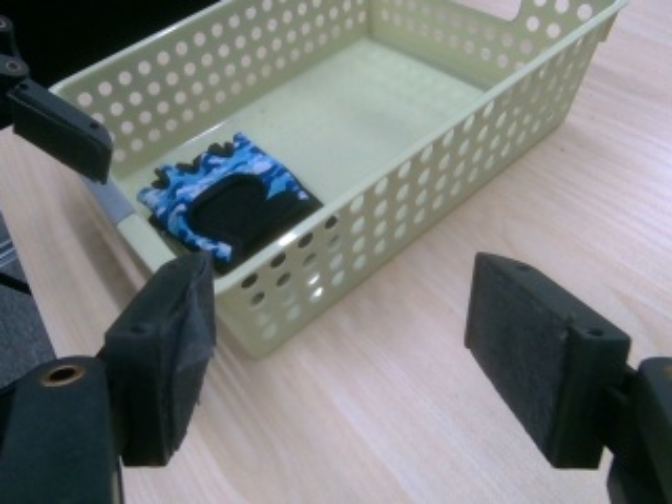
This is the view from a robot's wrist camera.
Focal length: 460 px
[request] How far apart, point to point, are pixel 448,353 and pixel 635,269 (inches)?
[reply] My estimate is 4.4in.
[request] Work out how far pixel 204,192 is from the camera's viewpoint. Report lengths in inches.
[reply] Roughly 11.0in from the viewpoint.
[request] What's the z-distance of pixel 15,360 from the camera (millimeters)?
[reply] Roughly 978mm.
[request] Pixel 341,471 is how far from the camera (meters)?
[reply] The camera is 0.208m from pixel 341,471.
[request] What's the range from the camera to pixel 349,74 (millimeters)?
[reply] Maybe 389mm.
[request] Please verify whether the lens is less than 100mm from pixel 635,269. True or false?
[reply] False
